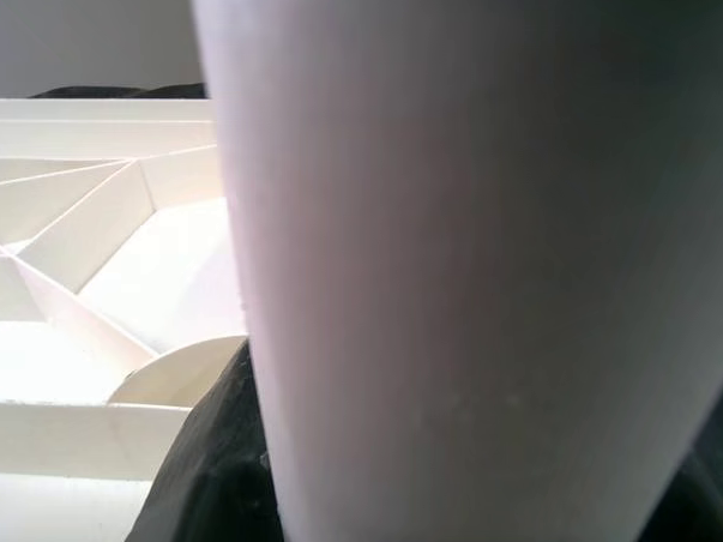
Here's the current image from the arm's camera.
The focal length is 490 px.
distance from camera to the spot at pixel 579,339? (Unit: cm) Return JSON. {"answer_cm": 5.1}
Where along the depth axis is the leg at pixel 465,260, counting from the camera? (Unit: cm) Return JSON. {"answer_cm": 4.7}
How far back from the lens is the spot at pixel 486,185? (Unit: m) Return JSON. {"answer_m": 0.044}
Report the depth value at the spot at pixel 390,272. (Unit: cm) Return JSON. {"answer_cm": 5.0}
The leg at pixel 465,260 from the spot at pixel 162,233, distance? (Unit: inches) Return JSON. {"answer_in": 9.2}
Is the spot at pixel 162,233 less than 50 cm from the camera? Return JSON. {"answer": true}
